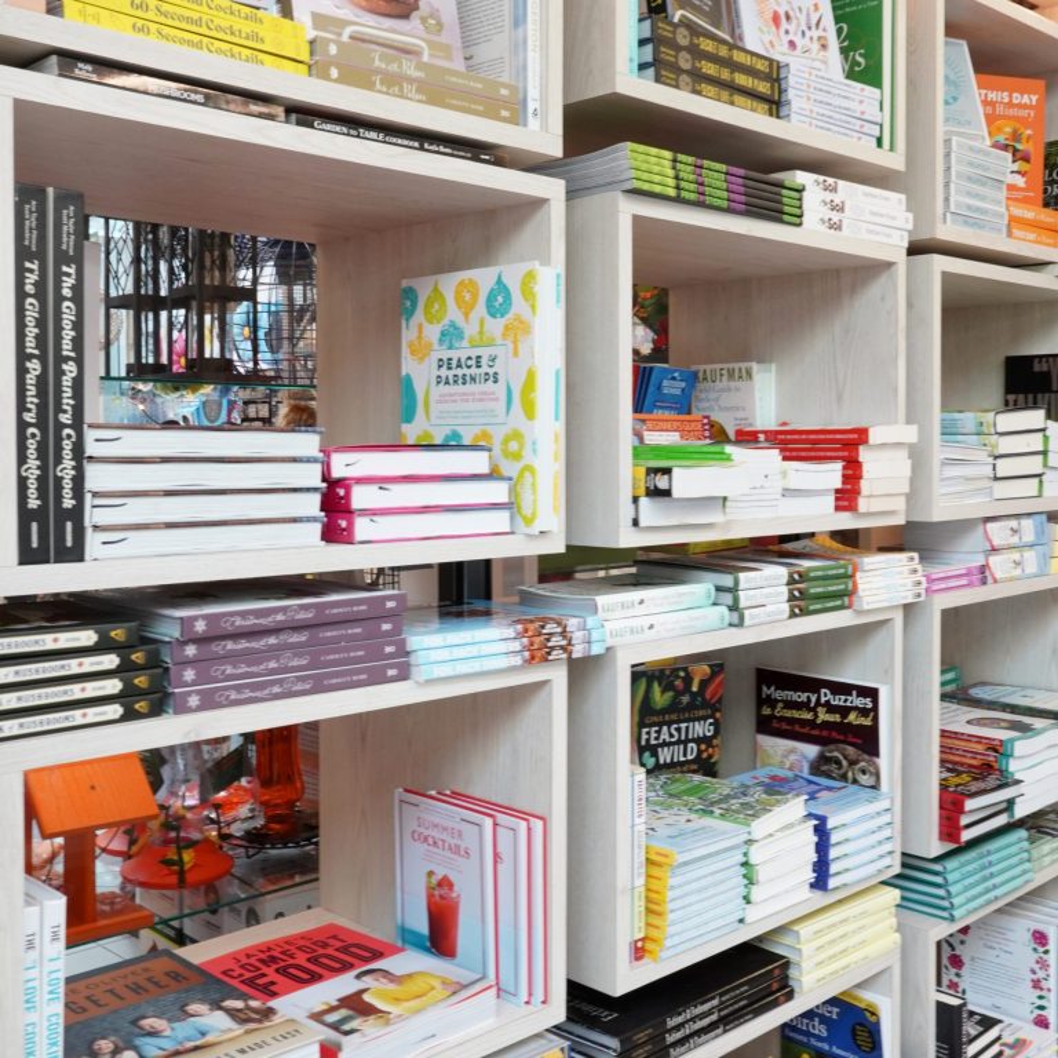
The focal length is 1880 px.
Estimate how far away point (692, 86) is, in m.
1.574
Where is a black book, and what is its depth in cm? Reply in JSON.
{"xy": [32, 376], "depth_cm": 117.8}
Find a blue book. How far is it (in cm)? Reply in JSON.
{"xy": [818, 795], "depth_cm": 182.5}
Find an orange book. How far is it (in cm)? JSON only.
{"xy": [1017, 130], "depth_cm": 210.0}
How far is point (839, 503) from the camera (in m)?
1.771
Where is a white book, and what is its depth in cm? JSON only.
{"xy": [200, 473], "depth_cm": 127.0}
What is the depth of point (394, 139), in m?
1.349
